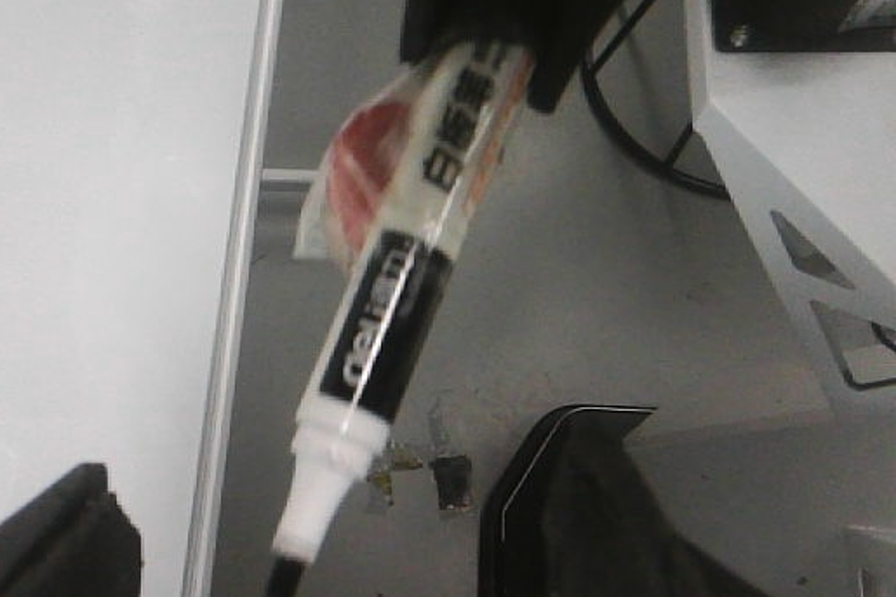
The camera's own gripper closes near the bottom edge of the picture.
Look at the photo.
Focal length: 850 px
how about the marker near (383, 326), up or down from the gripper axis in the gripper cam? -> up
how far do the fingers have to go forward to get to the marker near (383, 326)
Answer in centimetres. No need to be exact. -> 4
